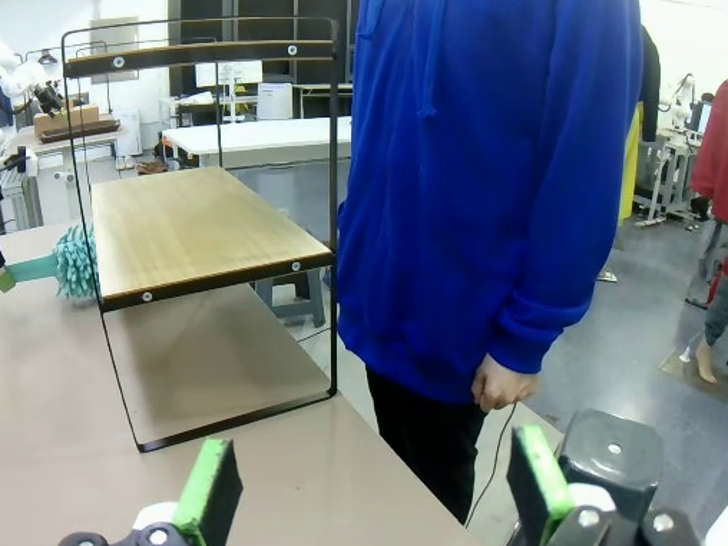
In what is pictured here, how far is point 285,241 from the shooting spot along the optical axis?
18.72 inches

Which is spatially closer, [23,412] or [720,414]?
[23,412]

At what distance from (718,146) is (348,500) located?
6.679 feet

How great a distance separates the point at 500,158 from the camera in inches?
21.40

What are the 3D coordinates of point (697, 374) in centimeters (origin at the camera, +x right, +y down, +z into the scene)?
(147.9, 43.1, 191.8)

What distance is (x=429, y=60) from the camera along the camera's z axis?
1.784ft

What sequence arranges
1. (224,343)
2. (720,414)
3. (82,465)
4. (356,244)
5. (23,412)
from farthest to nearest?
(720,414) → (356,244) → (224,343) → (23,412) → (82,465)

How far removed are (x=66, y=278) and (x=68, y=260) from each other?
0.027m

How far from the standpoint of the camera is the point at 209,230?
0.500 m

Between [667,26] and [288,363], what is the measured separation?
237.97 inches

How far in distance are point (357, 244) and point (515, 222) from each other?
0.271 meters

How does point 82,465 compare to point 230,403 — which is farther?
point 230,403

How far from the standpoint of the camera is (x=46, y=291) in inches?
28.06

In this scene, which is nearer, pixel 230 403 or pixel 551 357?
pixel 230 403

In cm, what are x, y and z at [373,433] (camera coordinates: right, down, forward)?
(0.9, 15.3, 47.5)

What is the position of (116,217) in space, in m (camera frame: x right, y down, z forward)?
(-0.280, -0.066, 0.537)

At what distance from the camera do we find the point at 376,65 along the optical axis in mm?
661

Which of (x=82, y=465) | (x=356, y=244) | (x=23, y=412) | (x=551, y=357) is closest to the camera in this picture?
(x=82, y=465)

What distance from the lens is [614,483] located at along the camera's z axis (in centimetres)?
95.4

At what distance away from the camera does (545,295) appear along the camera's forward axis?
21.58 inches

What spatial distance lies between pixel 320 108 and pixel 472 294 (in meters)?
6.648

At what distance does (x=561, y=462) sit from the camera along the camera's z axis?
3.442 feet

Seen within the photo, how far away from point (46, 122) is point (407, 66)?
2.225 m
